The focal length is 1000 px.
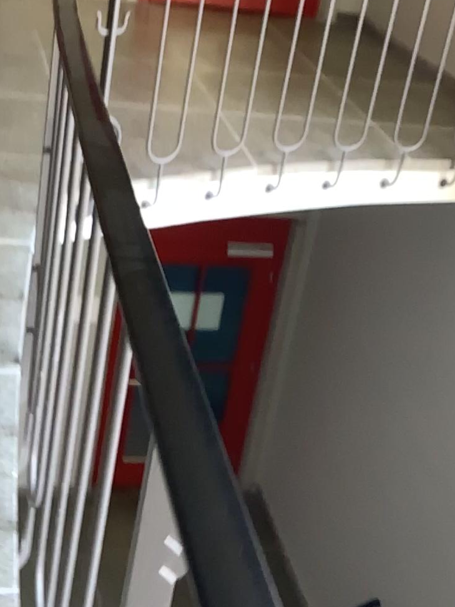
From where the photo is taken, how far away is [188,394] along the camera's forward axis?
0.79 m

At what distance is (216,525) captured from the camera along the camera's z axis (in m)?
0.64

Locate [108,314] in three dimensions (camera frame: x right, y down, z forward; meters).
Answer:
(-0.13, 0.01, 1.11)

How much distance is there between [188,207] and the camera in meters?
3.77

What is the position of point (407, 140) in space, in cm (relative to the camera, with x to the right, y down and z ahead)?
(76, -68, 420)

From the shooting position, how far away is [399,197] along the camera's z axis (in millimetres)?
4241

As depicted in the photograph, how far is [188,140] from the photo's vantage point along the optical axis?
13.1 feet

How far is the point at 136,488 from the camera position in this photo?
84 centimetres

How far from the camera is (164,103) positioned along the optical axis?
169 inches

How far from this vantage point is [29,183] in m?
3.32

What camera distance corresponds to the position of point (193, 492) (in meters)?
0.69

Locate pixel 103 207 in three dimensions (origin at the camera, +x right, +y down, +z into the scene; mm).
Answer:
(-139, -108, 1119)
